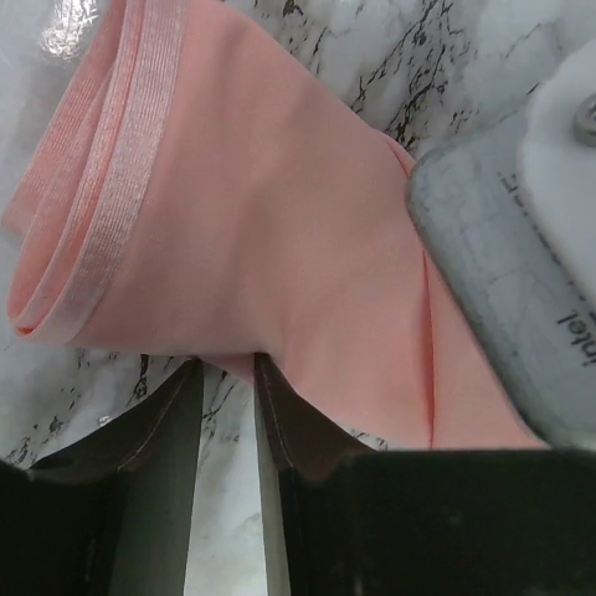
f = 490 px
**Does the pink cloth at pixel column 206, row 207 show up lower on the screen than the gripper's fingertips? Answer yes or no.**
No.

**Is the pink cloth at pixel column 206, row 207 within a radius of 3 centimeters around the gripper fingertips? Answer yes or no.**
No.

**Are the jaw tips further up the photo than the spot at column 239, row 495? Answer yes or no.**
Yes.

